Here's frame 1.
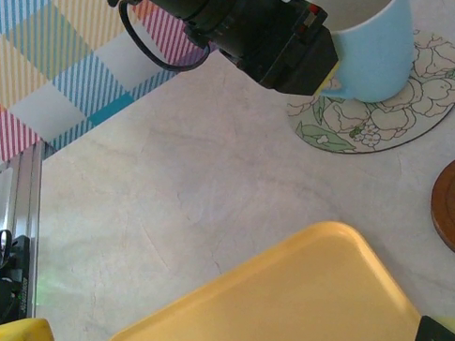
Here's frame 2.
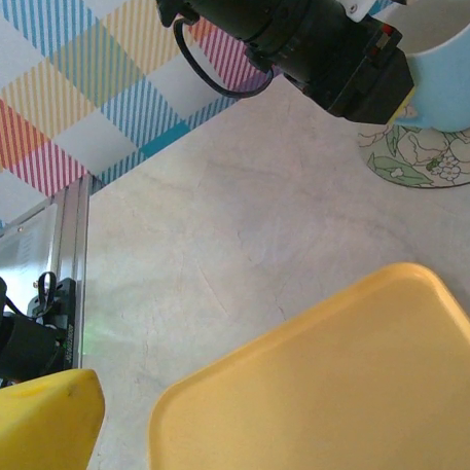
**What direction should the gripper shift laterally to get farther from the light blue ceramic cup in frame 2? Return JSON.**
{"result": "left"}

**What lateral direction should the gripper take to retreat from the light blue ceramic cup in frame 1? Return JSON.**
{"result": "left"}

